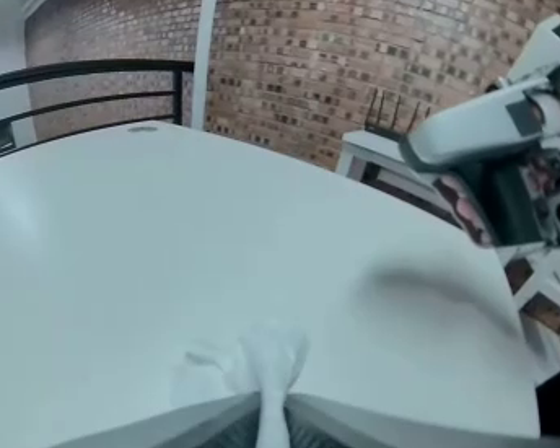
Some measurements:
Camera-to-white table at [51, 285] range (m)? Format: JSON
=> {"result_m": 0.125}
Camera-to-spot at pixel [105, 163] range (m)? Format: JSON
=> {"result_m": 0.312}
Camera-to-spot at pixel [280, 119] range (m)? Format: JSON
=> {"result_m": 1.593}
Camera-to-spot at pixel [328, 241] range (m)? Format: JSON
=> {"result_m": 0.239}
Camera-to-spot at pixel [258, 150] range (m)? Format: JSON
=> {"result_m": 0.448}
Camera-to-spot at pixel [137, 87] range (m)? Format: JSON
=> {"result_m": 2.011}
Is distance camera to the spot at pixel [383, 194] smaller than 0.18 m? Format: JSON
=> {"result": false}
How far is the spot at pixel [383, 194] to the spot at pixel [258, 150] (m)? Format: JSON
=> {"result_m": 0.228}
